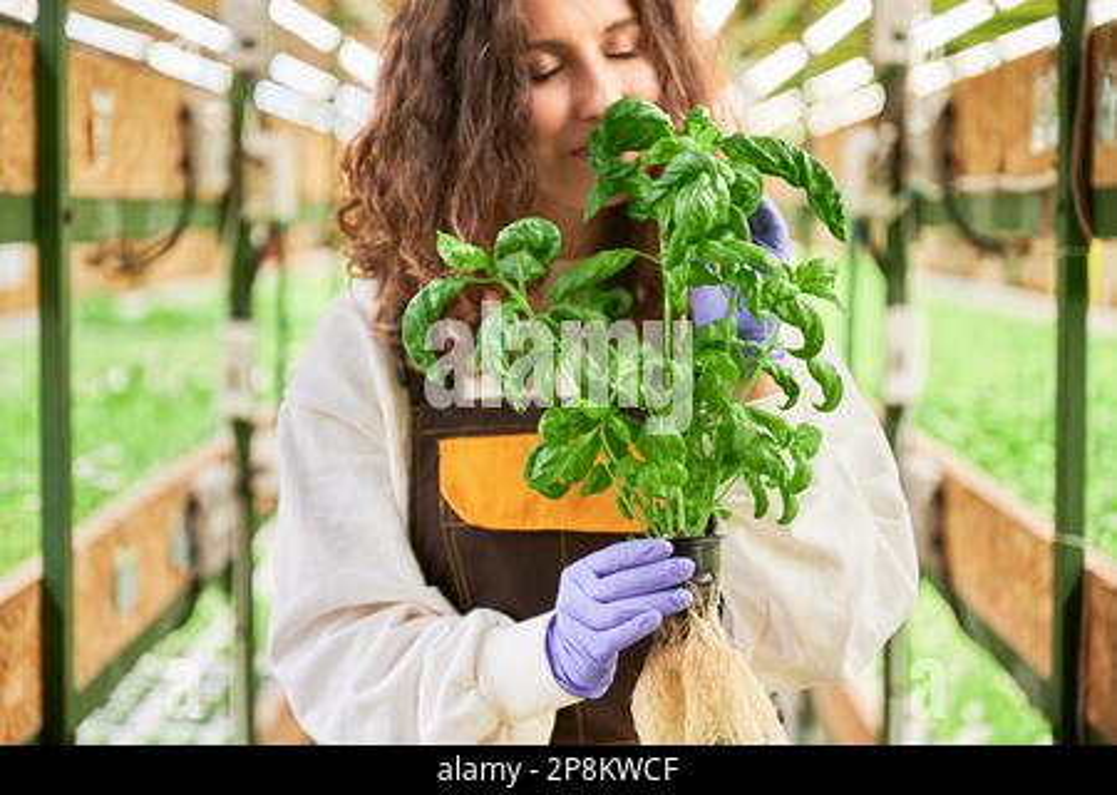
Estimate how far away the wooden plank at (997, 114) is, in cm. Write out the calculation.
Endpoints: (1023, 56), (1023, 177)
Actual size ≈ 15.9 cm
Size in the image = 177 − 56 = 121 px
Focal length ≈ 1690 px
Distance from the camera = focal length × actual size ÷ size in the image = 1690 × 15.9 ÷ 121 = 222.1 cm
